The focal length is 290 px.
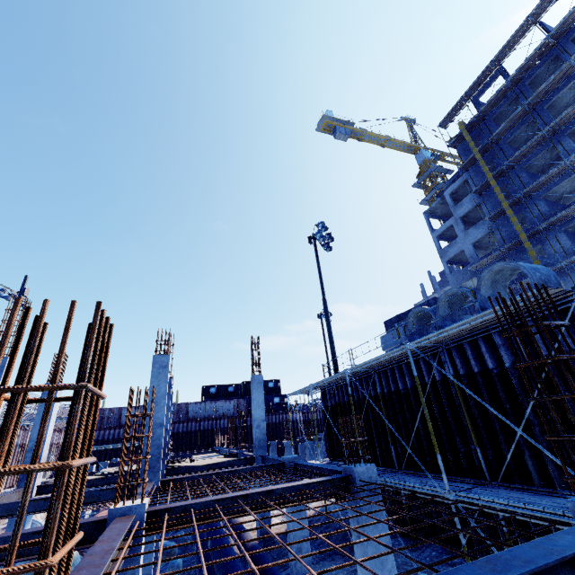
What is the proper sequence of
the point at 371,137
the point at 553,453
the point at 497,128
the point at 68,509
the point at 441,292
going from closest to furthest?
1. the point at 68,509
2. the point at 553,453
3. the point at 497,128
4. the point at 371,137
5. the point at 441,292

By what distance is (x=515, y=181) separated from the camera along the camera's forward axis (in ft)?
100

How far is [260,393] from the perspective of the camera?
16.5 meters

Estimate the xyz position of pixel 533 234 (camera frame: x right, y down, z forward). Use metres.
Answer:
(23.86, -5.19, 27.92)

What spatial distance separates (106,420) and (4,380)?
40.5 meters

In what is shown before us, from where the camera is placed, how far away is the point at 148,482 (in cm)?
920

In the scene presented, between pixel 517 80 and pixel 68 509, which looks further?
pixel 517 80

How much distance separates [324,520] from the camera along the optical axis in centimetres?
1311

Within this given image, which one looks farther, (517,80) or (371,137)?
(371,137)

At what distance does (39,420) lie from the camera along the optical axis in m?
12.9

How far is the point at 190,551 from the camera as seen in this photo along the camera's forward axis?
15.7 metres

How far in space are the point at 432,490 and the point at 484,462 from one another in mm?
1793

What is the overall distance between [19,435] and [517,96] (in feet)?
177

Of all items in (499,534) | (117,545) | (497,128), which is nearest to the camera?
(117,545)

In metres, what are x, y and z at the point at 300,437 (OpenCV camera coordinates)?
(1.58, 18.29, 34.94)

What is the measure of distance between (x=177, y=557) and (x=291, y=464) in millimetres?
8259

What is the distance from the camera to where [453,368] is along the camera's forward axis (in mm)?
9516

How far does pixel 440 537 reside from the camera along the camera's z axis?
325cm

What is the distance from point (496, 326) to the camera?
8.23 m

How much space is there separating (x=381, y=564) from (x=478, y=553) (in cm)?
457

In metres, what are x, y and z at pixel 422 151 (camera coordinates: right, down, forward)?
(27.56, -27.74, 58.59)

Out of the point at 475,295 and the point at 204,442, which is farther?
the point at 204,442

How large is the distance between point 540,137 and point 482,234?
10.3m
